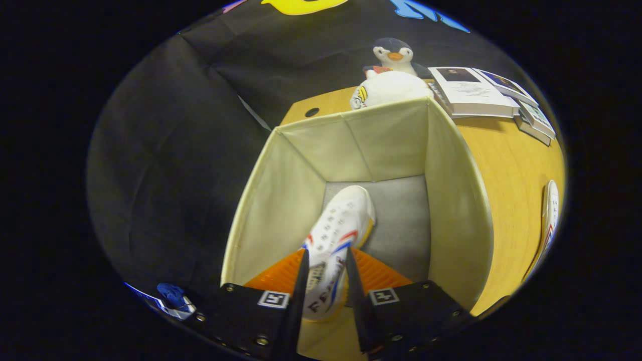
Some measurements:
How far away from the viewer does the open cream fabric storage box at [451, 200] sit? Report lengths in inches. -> The range from the camera to the open cream fabric storage box at [451, 200] is 4.8 in.
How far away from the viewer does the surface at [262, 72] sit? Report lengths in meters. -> The surface at [262, 72] appears at a camera distance of 0.549 m.
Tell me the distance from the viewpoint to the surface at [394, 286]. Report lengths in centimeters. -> The z-distance from the camera to the surface at [394, 286] is 7.1 cm.
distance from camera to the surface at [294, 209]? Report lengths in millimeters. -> The surface at [294, 209] sits 217 mm from the camera.
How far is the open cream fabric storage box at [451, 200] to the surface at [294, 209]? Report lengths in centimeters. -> The direct distance between the open cream fabric storage box at [451, 200] and the surface at [294, 209] works out to 18.8 cm.
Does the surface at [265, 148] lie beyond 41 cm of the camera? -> No.
